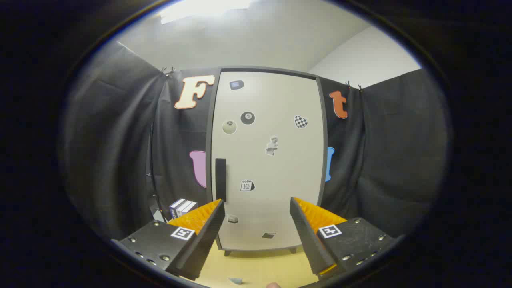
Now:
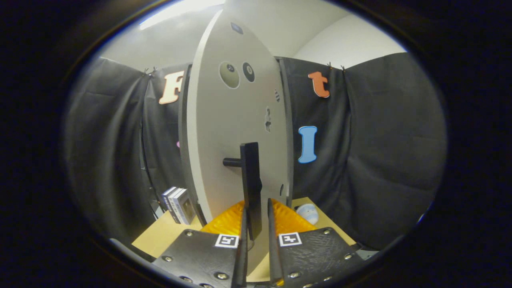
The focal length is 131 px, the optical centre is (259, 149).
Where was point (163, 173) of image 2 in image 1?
[170, 182]
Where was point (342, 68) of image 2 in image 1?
[359, 87]
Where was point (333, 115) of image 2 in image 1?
[349, 135]
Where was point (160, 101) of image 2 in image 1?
[175, 105]
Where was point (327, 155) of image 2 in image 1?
[341, 175]
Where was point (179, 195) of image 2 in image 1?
[189, 209]
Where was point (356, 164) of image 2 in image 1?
[366, 184]
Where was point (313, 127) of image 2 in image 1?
[331, 148]
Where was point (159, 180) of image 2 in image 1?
[164, 189]
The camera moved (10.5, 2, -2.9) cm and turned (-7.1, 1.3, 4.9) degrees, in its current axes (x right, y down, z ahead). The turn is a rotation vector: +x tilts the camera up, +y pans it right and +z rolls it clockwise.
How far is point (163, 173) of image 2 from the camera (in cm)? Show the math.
Match in image 1: (170, 182)
Lens distortion: too large to triangulate
Depth ≈ 77.9 cm
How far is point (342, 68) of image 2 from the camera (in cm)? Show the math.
Match in image 1: (359, 87)
Lens distortion: too large to triangulate
Depth ≈ 85.6 cm
